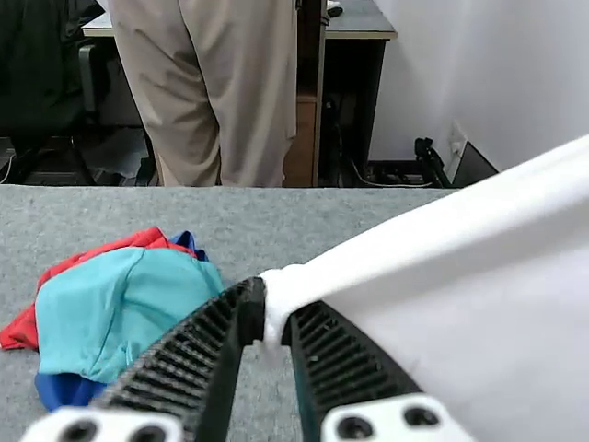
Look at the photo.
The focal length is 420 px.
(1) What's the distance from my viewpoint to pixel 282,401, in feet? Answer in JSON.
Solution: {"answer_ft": 1.3}
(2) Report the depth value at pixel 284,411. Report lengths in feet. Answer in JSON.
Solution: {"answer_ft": 1.2}
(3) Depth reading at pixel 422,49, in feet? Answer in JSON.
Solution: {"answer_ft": 5.1}
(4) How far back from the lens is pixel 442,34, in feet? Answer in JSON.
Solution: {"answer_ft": 4.9}
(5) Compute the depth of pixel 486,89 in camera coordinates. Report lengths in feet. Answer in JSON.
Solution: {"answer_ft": 4.4}
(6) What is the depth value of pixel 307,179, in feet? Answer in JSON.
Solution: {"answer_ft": 4.7}
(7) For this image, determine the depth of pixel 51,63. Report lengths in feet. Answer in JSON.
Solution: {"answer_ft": 5.2}
